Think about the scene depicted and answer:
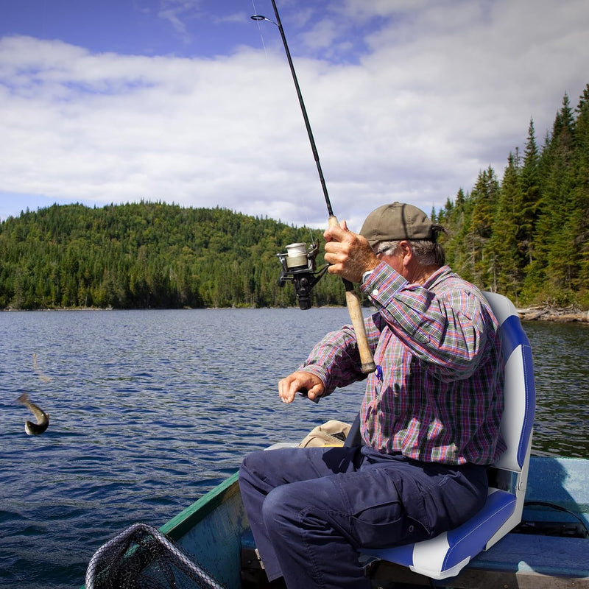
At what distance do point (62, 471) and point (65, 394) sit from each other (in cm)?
814

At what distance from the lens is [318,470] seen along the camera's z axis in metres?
3.35

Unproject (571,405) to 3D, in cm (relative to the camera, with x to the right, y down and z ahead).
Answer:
(780, 312, 1608)

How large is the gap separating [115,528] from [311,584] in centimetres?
606

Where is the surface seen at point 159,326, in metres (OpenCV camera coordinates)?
(-14.28, 3.39, 60.44)

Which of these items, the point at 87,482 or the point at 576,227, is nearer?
the point at 87,482

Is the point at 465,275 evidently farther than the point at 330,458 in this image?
Yes

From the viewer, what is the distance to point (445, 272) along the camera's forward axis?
3.22m

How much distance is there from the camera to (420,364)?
2936 mm

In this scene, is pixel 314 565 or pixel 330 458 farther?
pixel 330 458

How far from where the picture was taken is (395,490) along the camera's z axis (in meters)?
2.76

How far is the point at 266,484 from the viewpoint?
3305 millimetres

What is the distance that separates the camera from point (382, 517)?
8.92ft

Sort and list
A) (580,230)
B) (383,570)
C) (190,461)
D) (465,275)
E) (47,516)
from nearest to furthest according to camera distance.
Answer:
(383,570), (47,516), (190,461), (580,230), (465,275)

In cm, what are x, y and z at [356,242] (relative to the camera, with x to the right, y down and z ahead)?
(30, -25, 277)

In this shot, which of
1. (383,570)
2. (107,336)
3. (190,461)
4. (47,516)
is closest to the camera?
(383,570)

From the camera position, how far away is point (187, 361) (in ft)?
90.5

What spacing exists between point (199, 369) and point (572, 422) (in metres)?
14.9

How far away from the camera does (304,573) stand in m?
2.69

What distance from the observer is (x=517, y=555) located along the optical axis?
10.3 ft

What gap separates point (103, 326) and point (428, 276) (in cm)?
5730

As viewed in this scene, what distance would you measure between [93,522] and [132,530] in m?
5.96

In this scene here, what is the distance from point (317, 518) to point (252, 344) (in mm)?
35550
